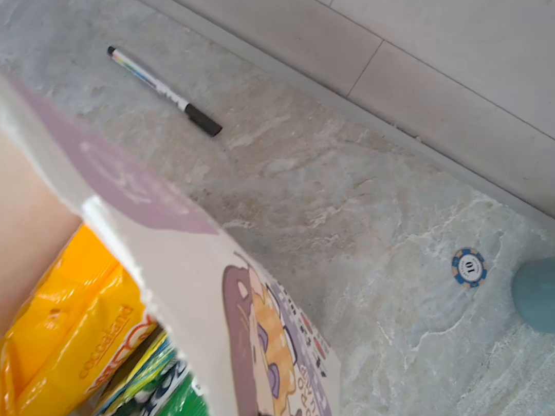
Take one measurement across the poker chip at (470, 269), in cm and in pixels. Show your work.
Real span ≈ 4.0 cm
Endpoints: (455, 254), (482, 281)
Apparent span = √((482 − 455)² + (281 − 254)²) = 38 px
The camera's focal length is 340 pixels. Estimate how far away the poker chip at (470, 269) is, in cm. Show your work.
Distance from the camera = focal length × real span ÷ apparent span = 340 × 4.0 ÷ 38 = 35.8 cm
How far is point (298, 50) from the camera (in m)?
0.395
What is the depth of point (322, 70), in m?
0.402
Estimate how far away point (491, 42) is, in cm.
29.2
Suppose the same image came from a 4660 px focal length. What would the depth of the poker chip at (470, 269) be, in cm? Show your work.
Distance from the camera = focal length × real span ÷ apparent span = 4660 × 4.0 ÷ 38 = 490.5 cm
